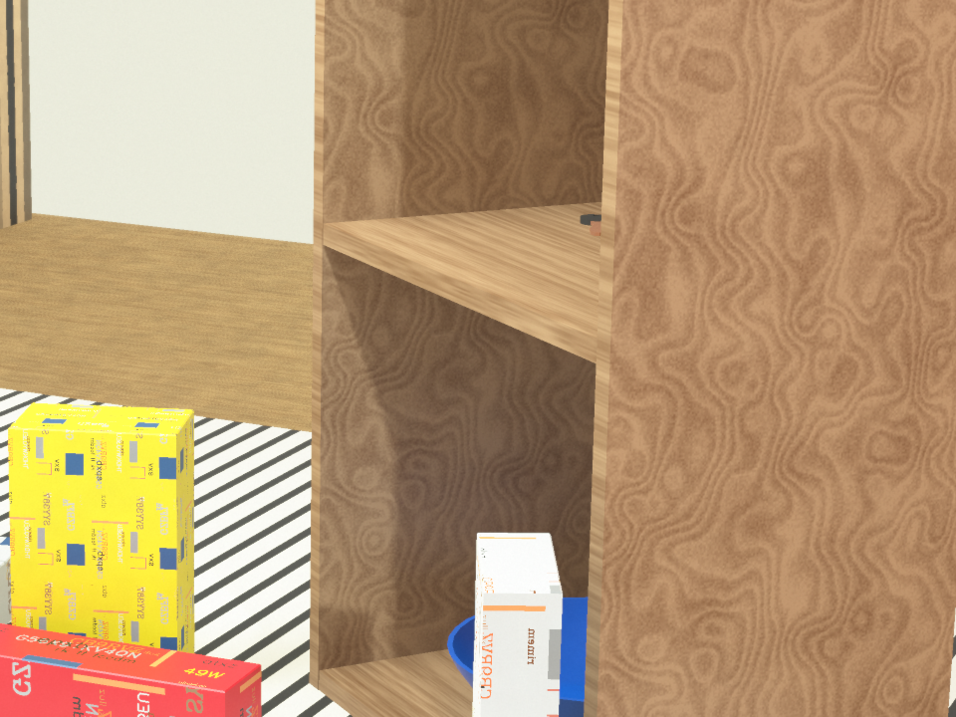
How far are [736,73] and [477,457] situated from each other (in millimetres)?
420

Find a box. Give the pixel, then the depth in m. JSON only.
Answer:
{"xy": [104, 523], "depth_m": 1.522}

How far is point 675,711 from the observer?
128.6 centimetres

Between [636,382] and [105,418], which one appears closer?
[636,382]

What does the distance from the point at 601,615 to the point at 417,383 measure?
0.323 metres

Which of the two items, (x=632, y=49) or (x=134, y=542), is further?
(x=134, y=542)

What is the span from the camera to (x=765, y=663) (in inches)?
51.45

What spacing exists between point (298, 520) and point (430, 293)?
1.288 ft

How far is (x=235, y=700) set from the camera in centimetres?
145.2

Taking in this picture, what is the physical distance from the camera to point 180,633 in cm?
154.7

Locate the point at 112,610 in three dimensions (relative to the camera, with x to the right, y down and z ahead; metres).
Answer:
(-0.214, 0.148, 1.535)

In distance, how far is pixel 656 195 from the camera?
121.4 centimetres

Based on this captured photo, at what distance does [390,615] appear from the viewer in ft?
5.146

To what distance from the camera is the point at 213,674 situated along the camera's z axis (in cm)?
146.3

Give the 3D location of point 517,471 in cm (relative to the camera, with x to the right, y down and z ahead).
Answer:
(2.4, 6.8, 158.9)

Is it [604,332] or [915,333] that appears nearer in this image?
[604,332]

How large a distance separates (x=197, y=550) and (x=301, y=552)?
0.234ft

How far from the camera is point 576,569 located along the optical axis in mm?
1625
